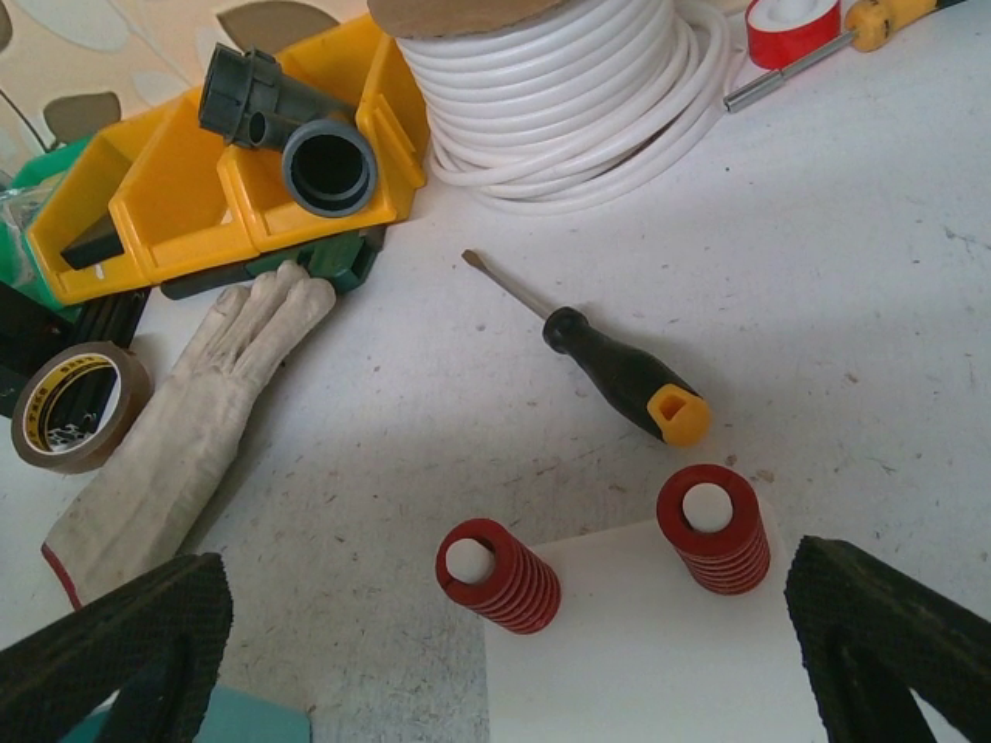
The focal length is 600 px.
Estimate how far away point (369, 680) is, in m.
0.27
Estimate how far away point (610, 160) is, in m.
0.35
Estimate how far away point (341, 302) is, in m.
0.41
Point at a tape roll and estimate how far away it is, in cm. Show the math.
Pixel: (81, 359)
Edges: (38, 466), (117, 347)
Apparent size = sqrt((117 - 38)^2 + (466 - 347)^2) = 143 px
Physical size ≈ 9.7 cm
Distance = focal length * physical size / apparent size = 600 * 9.7 / 143 = 40.7 cm
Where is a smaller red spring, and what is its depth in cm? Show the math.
Pixel: (517, 596)
Edges: (472, 610), (525, 548)
Apparent size = sqrt((525 - 472)^2 + (610 - 548)^2) = 82 px
Physical size ≈ 2.7 cm
Distance = focal length * physical size / apparent size = 600 * 2.7 / 82 = 19.8 cm
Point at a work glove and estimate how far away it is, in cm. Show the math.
Pixel: (132, 517)
Edges: (71, 599), (306, 275)
Apparent size = sqrt((306 - 71)^2 + (599 - 275)^2) = 400 px
Physical size ≈ 24.2 cm
Distance = focal length * physical size / apparent size = 600 * 24.2 / 400 = 36.3 cm
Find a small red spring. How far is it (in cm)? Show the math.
Pixel: (728, 561)
Edges: (680, 555), (758, 502)
Apparent size = sqrt((758 - 680)^2 + (555 - 502)^2) = 94 px
Physical size ≈ 2.8 cm
Distance = focal length * physical size / apparent size = 600 * 2.8 / 94 = 17.9 cm
